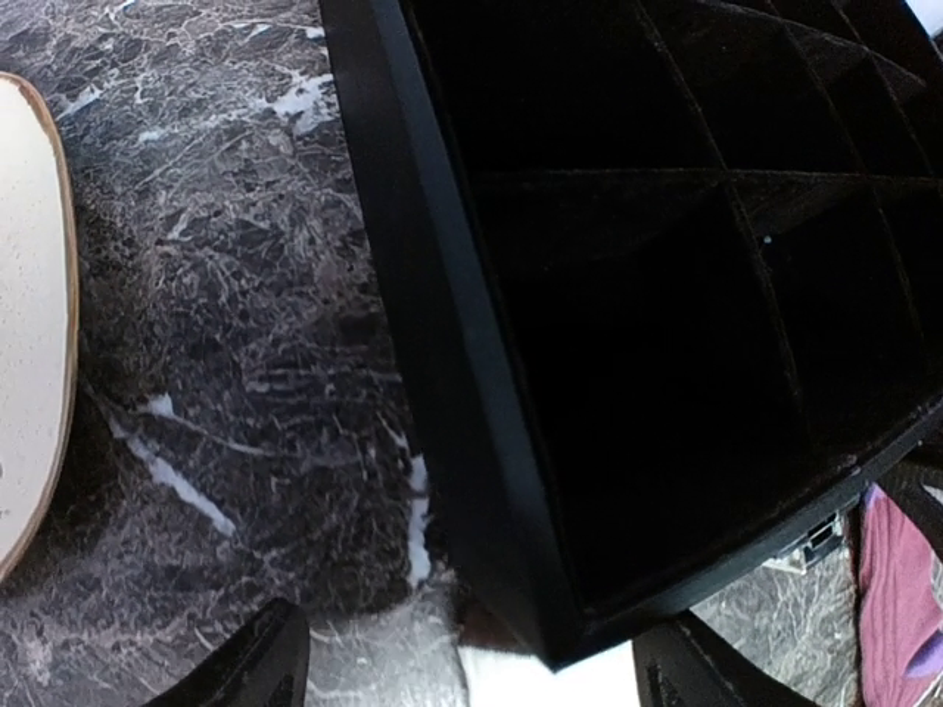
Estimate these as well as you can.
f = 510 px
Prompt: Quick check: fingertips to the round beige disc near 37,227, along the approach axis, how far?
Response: 2.1 inches

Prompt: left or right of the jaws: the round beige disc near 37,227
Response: left

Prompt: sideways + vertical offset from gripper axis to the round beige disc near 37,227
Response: left 4.9 inches / up 2.9 inches

